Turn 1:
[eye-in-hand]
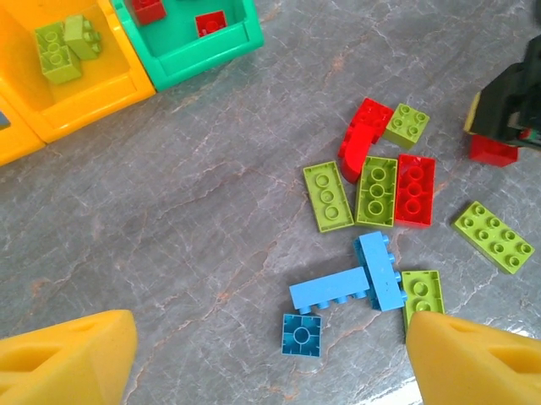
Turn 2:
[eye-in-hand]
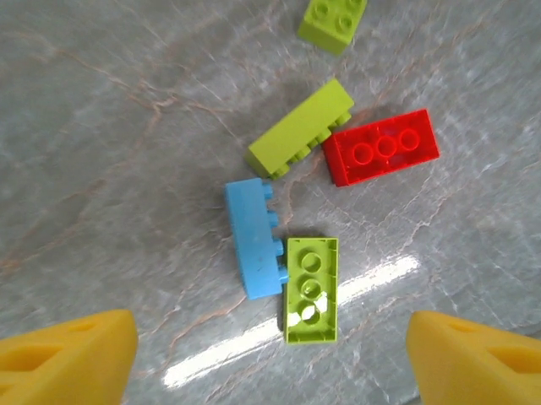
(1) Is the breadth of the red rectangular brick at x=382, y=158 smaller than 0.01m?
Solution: No
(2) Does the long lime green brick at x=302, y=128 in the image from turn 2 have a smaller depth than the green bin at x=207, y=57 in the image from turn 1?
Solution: Yes
